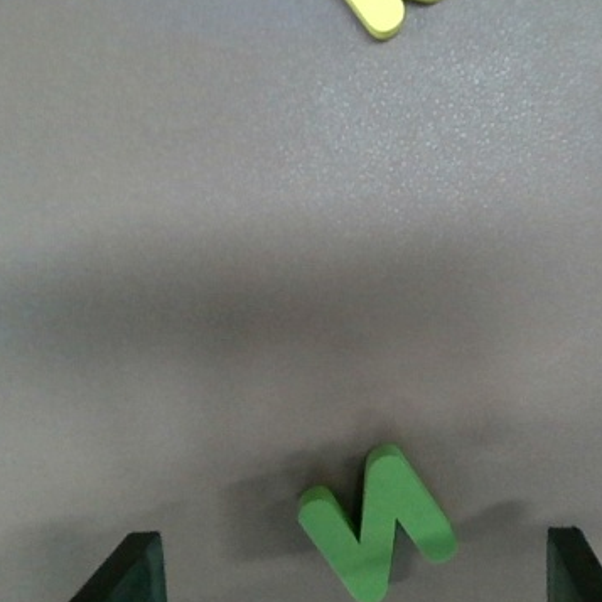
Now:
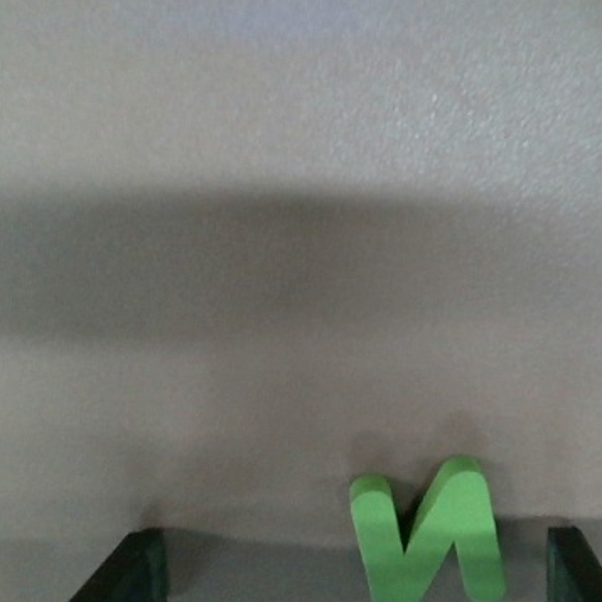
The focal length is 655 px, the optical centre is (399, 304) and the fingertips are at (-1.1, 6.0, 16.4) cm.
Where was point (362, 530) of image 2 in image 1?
[316, 534]
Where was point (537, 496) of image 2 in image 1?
[455, 454]
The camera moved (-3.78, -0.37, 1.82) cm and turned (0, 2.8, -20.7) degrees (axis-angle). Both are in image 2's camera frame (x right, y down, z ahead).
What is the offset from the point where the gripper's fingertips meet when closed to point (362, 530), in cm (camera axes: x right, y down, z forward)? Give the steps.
In image 1: (316, 534)
Lens distortion: small
Without the rotation = (316, 534) rotated by (0, -2.8, 20.7) degrees = (207, 486)
Parallax in x = 207 − 362 = -155 px
Pixels from centre = 207 − 399 = -192 px
Depth = (focal length × move right − pixels from centre × move ahead) / parallax = (655 × (-3.78) − (-192) × 1.82) / (-155) = (-2475.9 − (-349.44)) / (-155) = -2126.46 / (-155) = 13.7 cm
Right of the camera = (x − centre x) × depth / focal length = (362 − 399) × 13.7 / 655 = -0.8 cm
Down from the camera = (y − centre y) × depth / focal length = (530 − 304) × 13.7 / 655 = 4.7 cm
Offset = (right, down, depth) − fingertips = (-0.8, 4.7, 13.7) − (-1.1, 6.0, 16.4) = (0.3, -1.3, -2.7) cm
Between the fingers? maybe
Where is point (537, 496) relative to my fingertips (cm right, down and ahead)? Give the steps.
In image 1: (455, 454)
Lens distortion: small
Without the rotation = (455, 454) rotated by (0, -2.8, 20.7) degrees = (367, 458)
Parallax in x = 367 − 537 = -170 px
Pixels from centre = 367 − 399 = -32 px
Depth = (focal length × move right − pixels from centre × move ahead) / parallax = (655 × (-3.78) − (-32) × 1.82) / (-170) = (-2475.9 − (-58.24)) / (-170) = -2417.66 / (-170) = 14.2 cm
Right of the camera = (x − centre x) × depth / focal length = (537 − 399) × 14.2 / 655 = 3.0 cm
Down from the camera = (y − centre y) × depth / focal length = (496 − 304) × 14.2 / 655 = 4.2 cm
Offset = (right, down, depth) − fingertips = (3.0, 4.2, 14.2) − (-1.1, 6.0, 16.4) = (4.1, -1.8, -2.2) cm
Between the fingers? no
